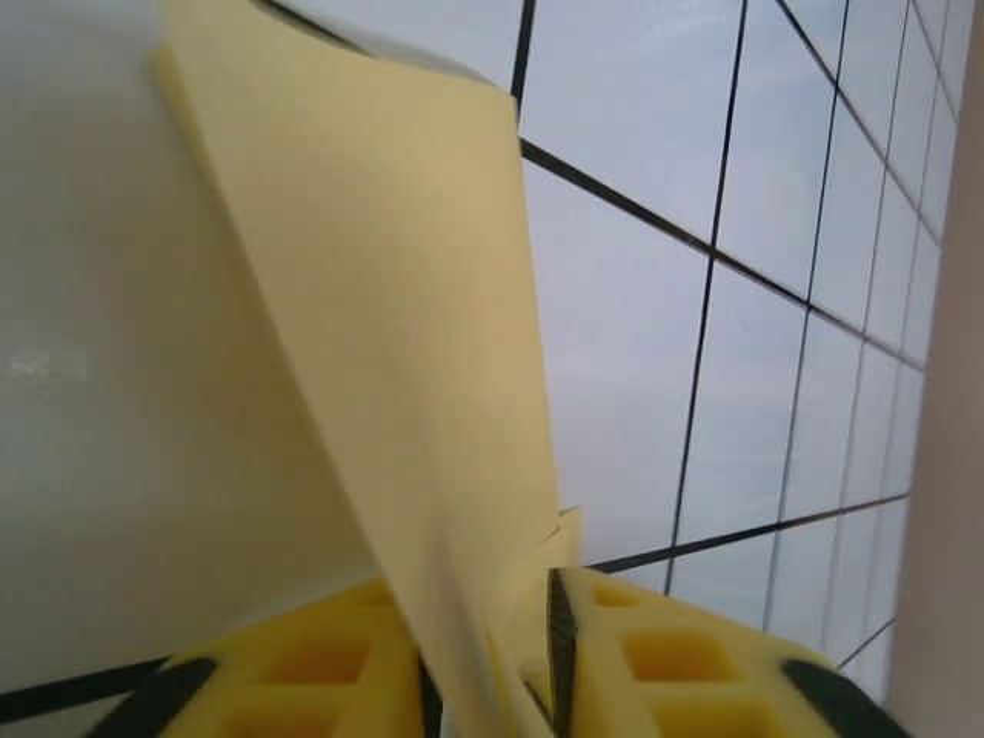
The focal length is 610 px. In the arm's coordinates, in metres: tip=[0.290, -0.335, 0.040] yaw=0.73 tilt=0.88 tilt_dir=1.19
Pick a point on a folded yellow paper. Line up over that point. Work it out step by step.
Folded yellow paper: pixel (385, 308)
Spot straight below the gripper: (394, 548)
Error right in the picture ≈ 0.000 m
Error up in the picture ≈ 0.044 m
Picture right, in the arm's axes = (cos(yaw), sin(yaw)) = (cos(0.73), sin(0.73)) = (0.745, 0.667)
Picture up, in the arm's axes = (-sin(yaw), cos(yaw)) = (-0.667, 0.745)
Move = error right × picture right + error up × picture up = 0.000 × (0.745, 0.667) + 0.044 × (-0.667, 0.745) = (-0.029, 0.033) m
Target = tip + move = (0.290, -0.335) + (-0.029, 0.033) = (0.261, -0.302) m
Length of the move = √((-0.029)² + 0.033²) = 0.044 m
Already lined up (within 0.02 m)? 0.044 ≥ 0.02, so no
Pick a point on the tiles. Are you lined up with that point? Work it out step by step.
Tiles: pixel (646, 308)
Spot straight below the gripper: (394, 548)
Error right in the picture ≈ 0.094 m
Error up in the picture ≈ 0.043 m
Picture right, in the arm's axes = (cos(yaw), sin(yaw)) = (cos(0.73), sin(0.73)) = (0.745, 0.667)
Picture up, in the arm's axes = (-sin(yaw), cos(yaw)) = (-0.667, 0.745)
Move = error right × picture right + error up × picture up = 0.094 × (0.745, 0.667) + 0.043 × (-0.667, 0.745) = (0.041, 0.095) m
Target = tip + move = (0.290, -0.335) + (0.041, 0.095) = (0.331, -0.240) m
Length of the move = √(0.041² + 0.095²) = 0.103 m
Lined up (within 0.02 m)? 0.103 ≥ 0.02, so no
